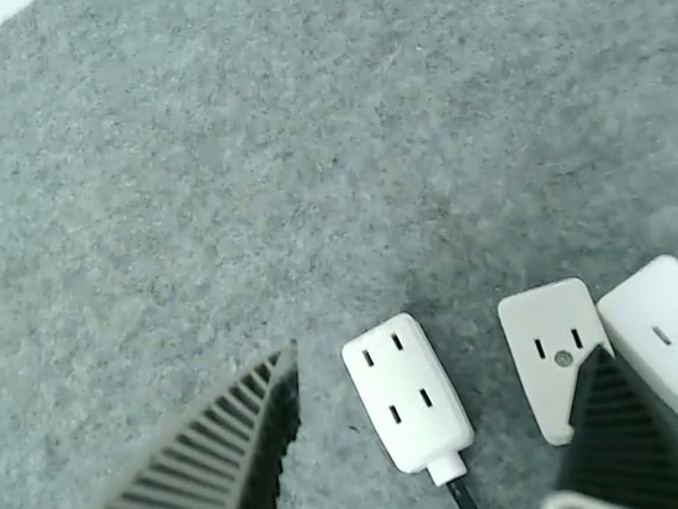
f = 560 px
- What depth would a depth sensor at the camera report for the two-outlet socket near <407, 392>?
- 180 millimetres
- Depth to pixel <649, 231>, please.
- 194 millimetres
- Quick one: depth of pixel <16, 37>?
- 328 millimetres
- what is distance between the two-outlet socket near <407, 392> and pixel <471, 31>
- 157 millimetres
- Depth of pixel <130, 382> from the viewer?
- 233 millimetres
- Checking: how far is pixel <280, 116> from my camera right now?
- 255 millimetres
